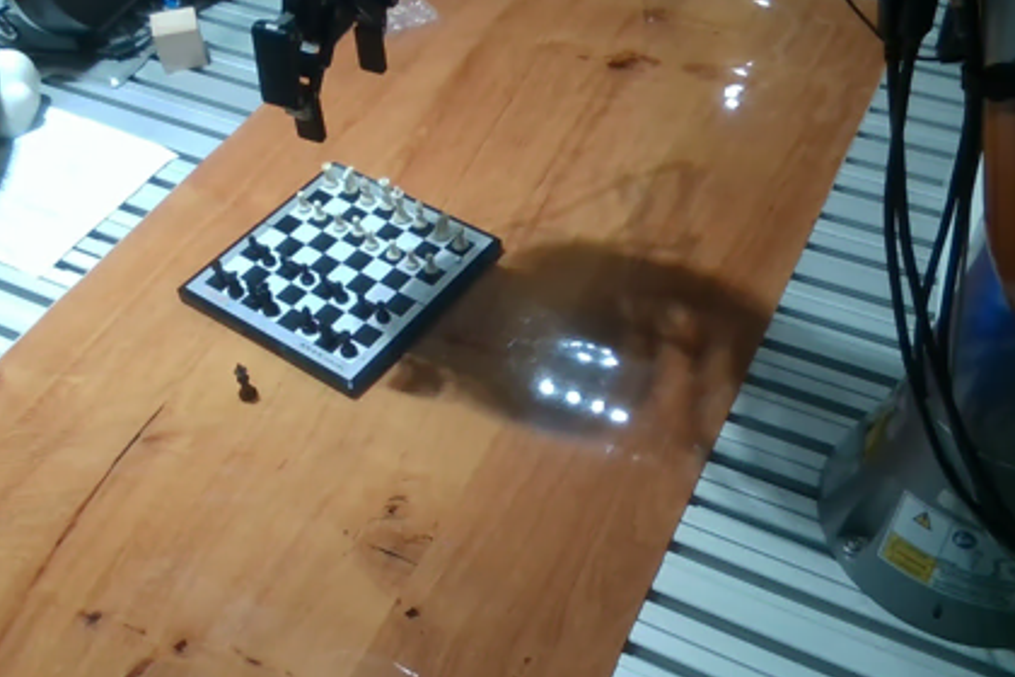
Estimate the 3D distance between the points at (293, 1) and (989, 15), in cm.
43.3
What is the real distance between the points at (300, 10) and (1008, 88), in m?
0.44
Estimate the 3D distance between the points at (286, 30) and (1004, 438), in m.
0.51
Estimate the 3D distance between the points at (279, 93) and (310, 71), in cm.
2.7
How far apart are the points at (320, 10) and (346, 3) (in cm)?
3.3
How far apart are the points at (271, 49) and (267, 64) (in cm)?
1.3
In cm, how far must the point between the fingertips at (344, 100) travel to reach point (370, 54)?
4.5
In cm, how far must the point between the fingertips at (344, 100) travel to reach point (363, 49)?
4.6
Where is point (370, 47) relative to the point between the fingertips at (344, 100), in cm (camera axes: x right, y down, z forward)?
1.9, -4.3, 0.9
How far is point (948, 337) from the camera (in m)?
0.69
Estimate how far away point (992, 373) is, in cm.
67.1
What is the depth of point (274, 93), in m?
0.76
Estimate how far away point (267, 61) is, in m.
0.74
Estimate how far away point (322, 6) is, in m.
0.75
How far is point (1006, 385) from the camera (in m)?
0.67
